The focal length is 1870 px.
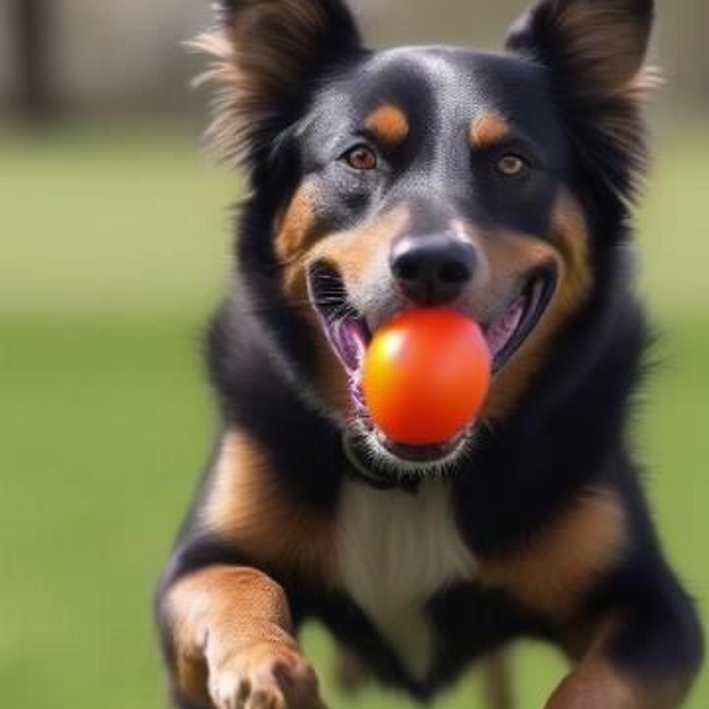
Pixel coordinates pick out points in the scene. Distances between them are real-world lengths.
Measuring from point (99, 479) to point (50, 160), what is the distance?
20527mm

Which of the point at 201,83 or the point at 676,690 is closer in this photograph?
the point at 676,690

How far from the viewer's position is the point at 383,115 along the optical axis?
4.16 m

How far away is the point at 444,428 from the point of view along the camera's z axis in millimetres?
3795

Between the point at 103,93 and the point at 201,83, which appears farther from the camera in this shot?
the point at 103,93

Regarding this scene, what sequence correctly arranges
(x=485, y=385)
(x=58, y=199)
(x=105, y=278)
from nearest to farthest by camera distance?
(x=485, y=385) < (x=105, y=278) < (x=58, y=199)

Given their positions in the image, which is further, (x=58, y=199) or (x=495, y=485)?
(x=58, y=199)

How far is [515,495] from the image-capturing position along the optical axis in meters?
4.22

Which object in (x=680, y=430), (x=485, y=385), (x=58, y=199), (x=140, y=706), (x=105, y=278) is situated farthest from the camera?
(x=58, y=199)

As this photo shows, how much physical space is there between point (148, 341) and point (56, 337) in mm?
938

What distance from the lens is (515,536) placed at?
165 inches

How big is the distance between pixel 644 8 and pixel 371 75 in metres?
0.72

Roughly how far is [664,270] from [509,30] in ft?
59.1

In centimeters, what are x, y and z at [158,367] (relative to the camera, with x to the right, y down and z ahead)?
(-172, 11, 1653)

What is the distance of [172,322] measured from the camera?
19441 millimetres

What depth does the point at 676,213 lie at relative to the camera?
86.1 feet

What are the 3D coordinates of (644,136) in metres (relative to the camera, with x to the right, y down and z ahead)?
(0.71, -0.53, 4.57)

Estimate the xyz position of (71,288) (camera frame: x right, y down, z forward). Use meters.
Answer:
(-3.26, -0.76, 21.75)

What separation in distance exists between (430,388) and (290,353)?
69 cm

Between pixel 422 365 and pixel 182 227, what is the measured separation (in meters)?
22.7

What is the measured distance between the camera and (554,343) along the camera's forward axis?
4.29m

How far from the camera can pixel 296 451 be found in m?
4.28

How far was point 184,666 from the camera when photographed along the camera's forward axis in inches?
155
